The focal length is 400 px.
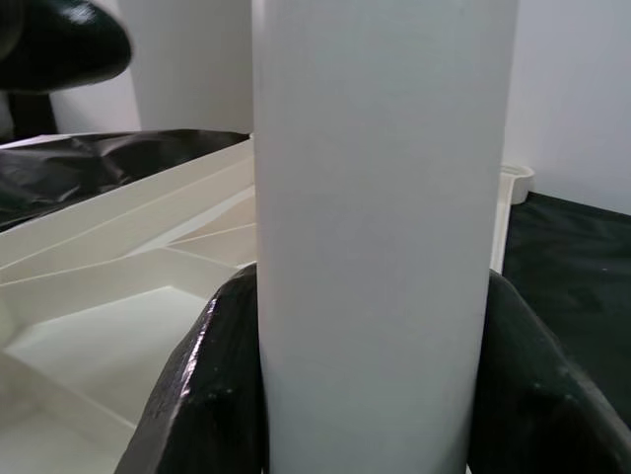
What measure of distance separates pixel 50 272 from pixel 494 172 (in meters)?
0.30

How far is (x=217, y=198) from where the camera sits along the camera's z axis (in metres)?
0.43

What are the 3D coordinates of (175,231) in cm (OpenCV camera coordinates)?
(-13.0, 0.0, 36.6)

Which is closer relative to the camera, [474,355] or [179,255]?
[474,355]

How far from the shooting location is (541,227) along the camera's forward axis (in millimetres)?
386

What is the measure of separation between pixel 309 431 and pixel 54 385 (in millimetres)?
174

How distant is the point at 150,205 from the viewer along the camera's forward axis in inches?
14.63

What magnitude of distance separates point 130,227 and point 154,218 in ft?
0.09

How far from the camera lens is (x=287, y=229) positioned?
0.06 meters

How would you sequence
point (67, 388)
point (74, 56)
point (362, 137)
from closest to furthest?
point (362, 137) → point (74, 56) → point (67, 388)

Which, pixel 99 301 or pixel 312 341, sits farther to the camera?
pixel 99 301

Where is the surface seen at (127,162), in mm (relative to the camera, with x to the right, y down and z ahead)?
(-254, -93, 535)

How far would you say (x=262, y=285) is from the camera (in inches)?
2.47

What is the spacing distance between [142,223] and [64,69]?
0.24 metres

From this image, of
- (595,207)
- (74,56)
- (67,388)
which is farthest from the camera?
(595,207)

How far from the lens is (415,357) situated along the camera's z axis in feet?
0.19

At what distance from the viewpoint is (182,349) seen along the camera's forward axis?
65 mm

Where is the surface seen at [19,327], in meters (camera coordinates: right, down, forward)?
(-0.173, 0.056, 0.231)

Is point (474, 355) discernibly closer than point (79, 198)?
Yes

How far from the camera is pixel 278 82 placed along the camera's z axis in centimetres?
5.7

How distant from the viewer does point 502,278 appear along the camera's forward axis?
2.88 inches

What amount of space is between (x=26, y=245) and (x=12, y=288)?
53mm

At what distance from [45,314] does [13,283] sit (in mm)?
30
